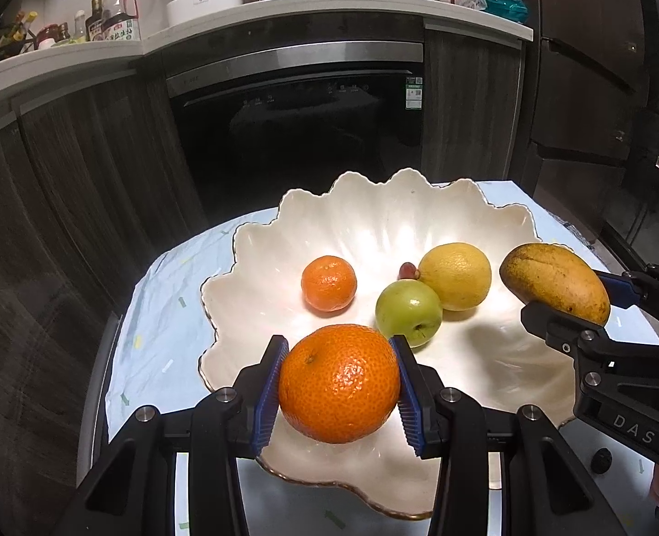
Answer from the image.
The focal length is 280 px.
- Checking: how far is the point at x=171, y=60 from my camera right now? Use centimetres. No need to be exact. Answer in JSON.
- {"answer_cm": 41}
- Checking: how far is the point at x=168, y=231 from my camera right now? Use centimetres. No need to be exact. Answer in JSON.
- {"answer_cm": 55}
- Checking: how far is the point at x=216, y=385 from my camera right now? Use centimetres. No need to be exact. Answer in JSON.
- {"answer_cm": 13}
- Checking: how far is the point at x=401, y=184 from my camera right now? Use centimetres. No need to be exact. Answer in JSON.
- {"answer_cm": 27}
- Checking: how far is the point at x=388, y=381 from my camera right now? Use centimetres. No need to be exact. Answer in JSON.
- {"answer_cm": 9}
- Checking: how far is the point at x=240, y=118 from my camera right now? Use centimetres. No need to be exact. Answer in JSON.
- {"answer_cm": 55}
